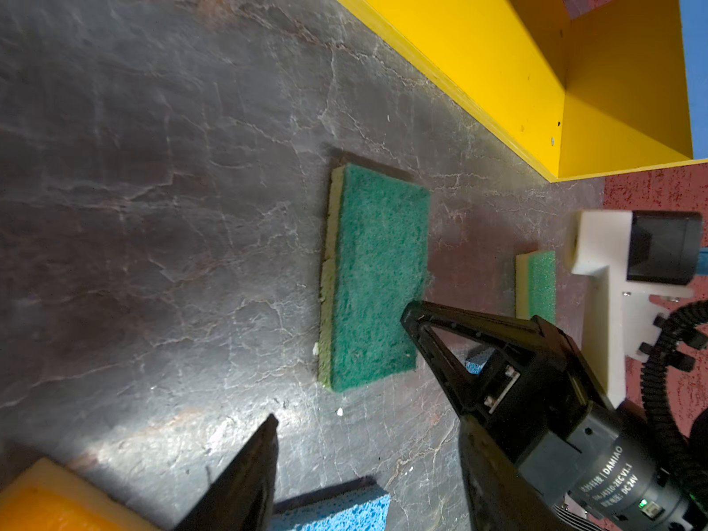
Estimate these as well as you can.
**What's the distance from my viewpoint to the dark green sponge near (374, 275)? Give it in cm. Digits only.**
17.8

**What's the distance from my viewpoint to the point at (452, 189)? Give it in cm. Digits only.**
25.0

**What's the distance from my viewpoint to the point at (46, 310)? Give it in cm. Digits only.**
10.6

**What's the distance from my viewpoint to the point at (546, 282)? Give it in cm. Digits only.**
34.9

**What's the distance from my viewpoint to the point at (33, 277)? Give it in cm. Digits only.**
10.4

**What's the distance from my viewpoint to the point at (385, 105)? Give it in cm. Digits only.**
19.8

